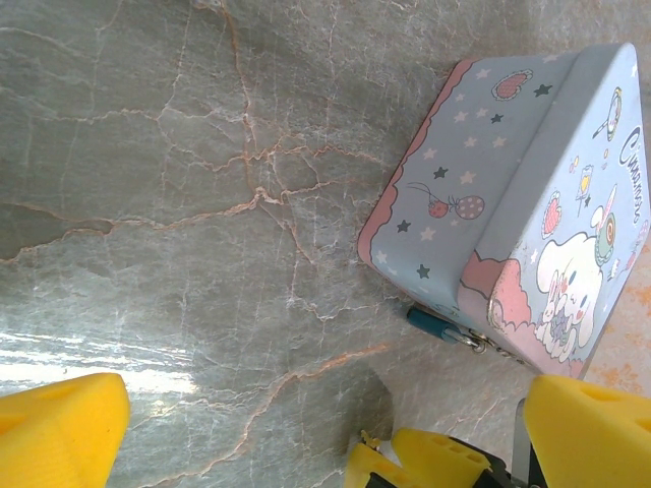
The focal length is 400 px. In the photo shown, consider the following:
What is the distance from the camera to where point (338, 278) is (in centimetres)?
19.9

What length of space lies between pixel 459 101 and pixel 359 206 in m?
0.072

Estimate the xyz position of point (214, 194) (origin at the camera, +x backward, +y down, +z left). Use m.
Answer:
(-0.146, -0.018, 0.039)

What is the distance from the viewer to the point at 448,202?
0.175 m

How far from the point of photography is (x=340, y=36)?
161mm

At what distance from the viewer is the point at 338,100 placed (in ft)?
0.554

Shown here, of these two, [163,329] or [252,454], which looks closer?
[163,329]

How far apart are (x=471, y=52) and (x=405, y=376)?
20.2 centimetres

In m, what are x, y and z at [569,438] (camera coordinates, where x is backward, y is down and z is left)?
(-0.079, 0.039, -0.050)

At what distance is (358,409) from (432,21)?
0.217 m

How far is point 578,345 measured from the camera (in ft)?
0.780

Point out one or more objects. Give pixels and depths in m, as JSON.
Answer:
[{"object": "cartoon-printed tin", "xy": [519, 202], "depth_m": 0.153}, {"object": "teal-blue padlock", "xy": [433, 325], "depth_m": 0.233}]

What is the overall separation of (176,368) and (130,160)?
81 millimetres

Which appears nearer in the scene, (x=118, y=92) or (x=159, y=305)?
(x=118, y=92)

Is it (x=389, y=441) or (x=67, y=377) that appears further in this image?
(x=389, y=441)

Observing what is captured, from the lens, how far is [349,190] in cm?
18.8

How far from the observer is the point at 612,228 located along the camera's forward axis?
0.697 ft

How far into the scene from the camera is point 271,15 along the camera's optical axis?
0.140 m
